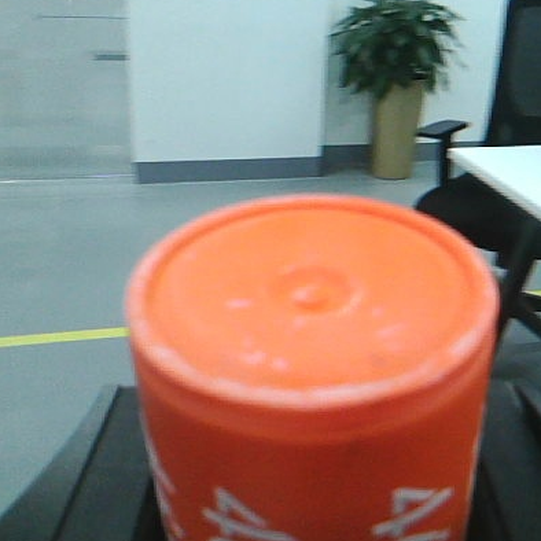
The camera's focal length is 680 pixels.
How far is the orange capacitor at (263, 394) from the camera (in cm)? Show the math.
Physical size ≈ 4.0 cm
Opposite edges: (140, 394), (484, 394)
Size in the image = 484 - 140 = 344 px
Distance = focal length × physical size / size in the image = 680 × 4.0 / 344 = 7.9 cm
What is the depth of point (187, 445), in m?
0.08
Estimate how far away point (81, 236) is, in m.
2.92
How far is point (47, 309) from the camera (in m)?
2.33
